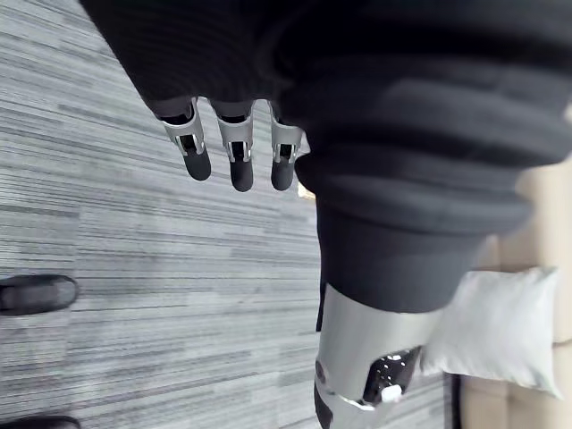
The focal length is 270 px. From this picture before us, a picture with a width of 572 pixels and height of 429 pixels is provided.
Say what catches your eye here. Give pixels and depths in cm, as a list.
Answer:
- beige sofa [547,223]: 98.3 cm
- white cushion [496,325]: 93.3 cm
- grey striped floor [161,260]: 57.8 cm

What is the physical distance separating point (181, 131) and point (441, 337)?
1.215 m

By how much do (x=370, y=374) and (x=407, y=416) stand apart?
1.196m

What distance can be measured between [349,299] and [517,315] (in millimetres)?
1153

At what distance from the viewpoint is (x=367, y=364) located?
2.70 inches

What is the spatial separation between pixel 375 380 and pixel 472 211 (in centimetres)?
4.8

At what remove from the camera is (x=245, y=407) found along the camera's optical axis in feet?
2.130

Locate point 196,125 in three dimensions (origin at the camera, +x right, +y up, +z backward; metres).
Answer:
(-0.048, 0.048, -0.135)

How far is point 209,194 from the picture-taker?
25.54 inches

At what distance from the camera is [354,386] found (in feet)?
0.235

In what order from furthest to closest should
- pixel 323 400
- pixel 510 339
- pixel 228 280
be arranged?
pixel 510 339
pixel 228 280
pixel 323 400

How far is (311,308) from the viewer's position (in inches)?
30.85

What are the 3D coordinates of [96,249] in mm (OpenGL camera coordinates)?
(-376, -53, -519)

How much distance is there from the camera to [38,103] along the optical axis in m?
0.503

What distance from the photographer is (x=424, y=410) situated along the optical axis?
1.054m

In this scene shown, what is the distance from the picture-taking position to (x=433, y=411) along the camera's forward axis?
1.088 metres

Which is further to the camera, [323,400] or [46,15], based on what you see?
[46,15]

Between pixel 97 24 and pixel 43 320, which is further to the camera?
pixel 43 320
